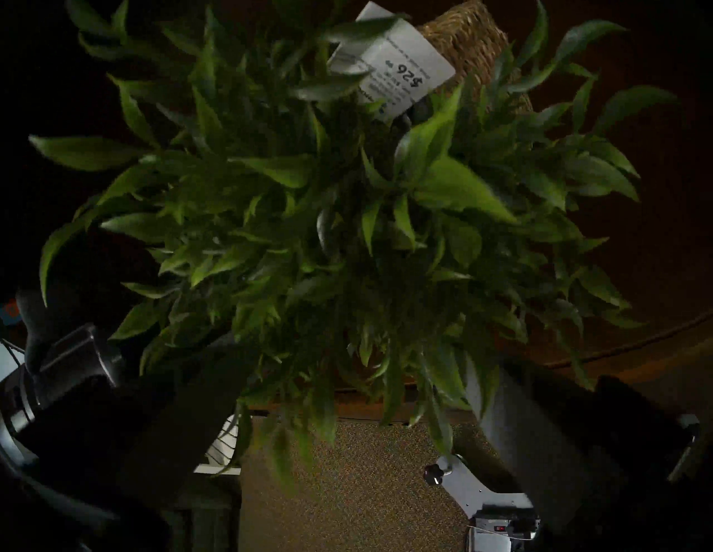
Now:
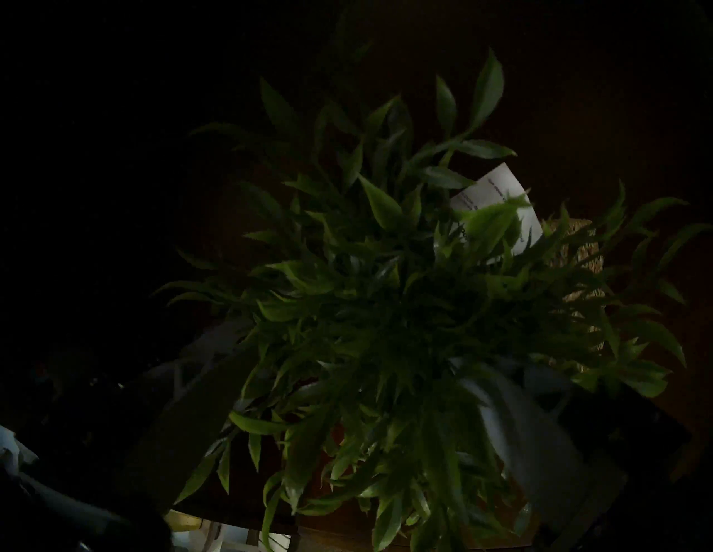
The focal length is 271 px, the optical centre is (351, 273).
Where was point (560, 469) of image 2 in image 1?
on the gripper
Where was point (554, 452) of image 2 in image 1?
on the gripper
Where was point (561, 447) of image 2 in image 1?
on the gripper
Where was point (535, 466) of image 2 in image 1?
on the gripper
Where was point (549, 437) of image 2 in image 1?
on the gripper
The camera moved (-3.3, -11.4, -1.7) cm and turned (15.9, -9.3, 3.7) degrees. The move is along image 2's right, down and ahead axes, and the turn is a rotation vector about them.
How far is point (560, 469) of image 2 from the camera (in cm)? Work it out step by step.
In image 1: it moves with the camera, so can't triangulate
Depth by eye ≈ 5.1 cm
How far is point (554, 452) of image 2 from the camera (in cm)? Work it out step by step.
In image 1: it moves with the camera, so can't triangulate
Depth by eye ≈ 5.5 cm
